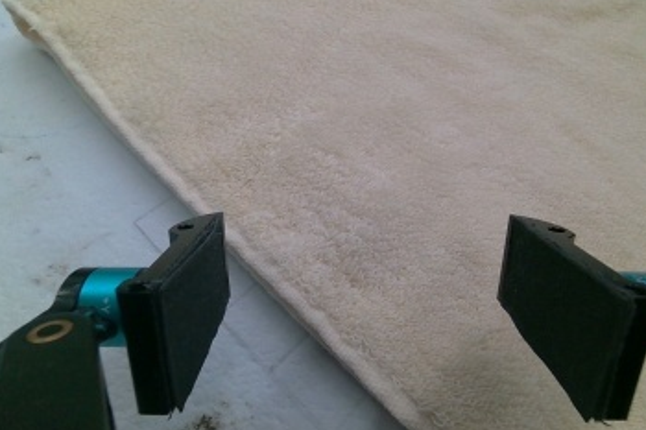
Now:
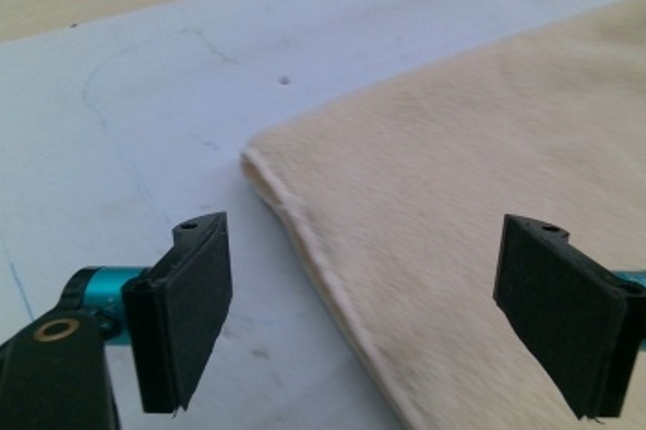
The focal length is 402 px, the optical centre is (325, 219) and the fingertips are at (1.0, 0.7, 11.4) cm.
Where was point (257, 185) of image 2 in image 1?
[45, 50]
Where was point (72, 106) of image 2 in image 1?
out of view
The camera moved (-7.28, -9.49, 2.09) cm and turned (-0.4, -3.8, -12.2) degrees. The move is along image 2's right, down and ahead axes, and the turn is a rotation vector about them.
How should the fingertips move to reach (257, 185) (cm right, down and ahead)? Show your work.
Same point in image 1: (45, 50)
Lens distortion: small
With the camera's turn undone = (45, 50) rotated by (0.4, 3.8, 12.2) degrees = (122, 3)
Disparity in y = 3 - 185 = -182 px
Pixels from centre = 3 - 219 = -216 px
Depth = (focal length * move down - pixels from centre * move ahead) / disparity = (402 * (-9.49) - (-216) * 2.09) / (-182) = (-3814.98 - (-451.44)) / (-182) = -3363.54 / (-182) = 18.5 cm
Right of the camera = (x - centre x) * depth / focal length = (257 - 325) * 18.5 / 402 = -3.1 cm
Down from the camera = (y - centre y) * depth / focal length = (185 - 219) * 18.5 / 402 = -1.6 cm
From the fingertips = (right, down, depth) - fingertips = (-3.1, -1.6, 18.5) - (1.0, 0.7, 11.4) = (-4.1, -2.3, 7.1) cm
Would the fingertips close on that exact spot? no
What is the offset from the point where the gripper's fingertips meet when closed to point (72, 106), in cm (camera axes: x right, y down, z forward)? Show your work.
Same point in image 1: out of view, so can't triangulate
Estimated depth ~ 19.2 cm
Right of the camera ~ -12.2 cm
Down from the camera ~ -5.5 cm
From the fingertips = (right, down, depth) - fingertips = (-12.2, -5.5, 19.2) - (1.0, 0.7, 11.4) = (-13.2, -6.2, 7.8) cm
Would the fingertips close on that exact spot? no
